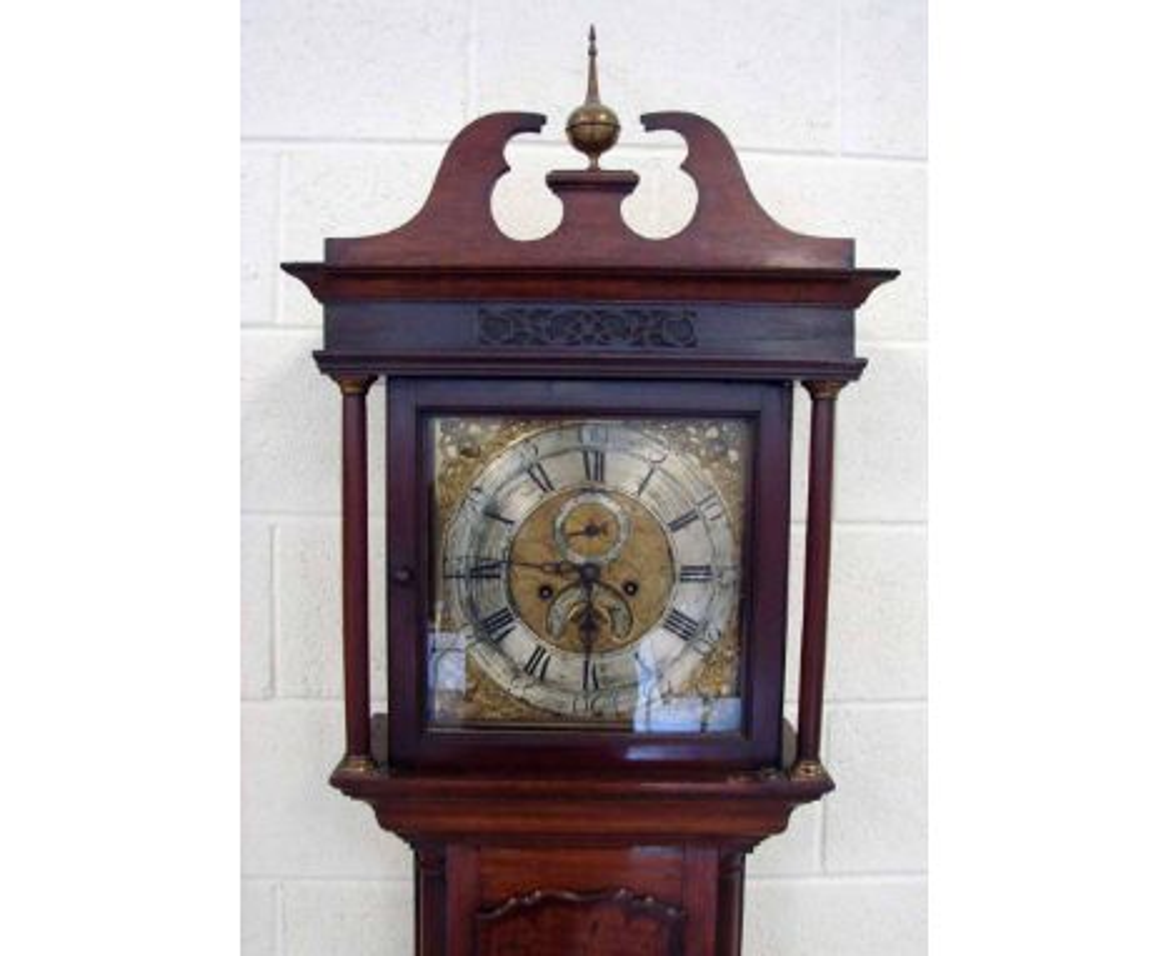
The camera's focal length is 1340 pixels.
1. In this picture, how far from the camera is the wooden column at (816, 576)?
Approx. 1.32 m.
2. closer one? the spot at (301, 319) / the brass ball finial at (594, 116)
The brass ball finial at (594, 116).
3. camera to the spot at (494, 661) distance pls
Approx. 1.32 m.
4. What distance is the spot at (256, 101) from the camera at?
Approx. 1.49 m.
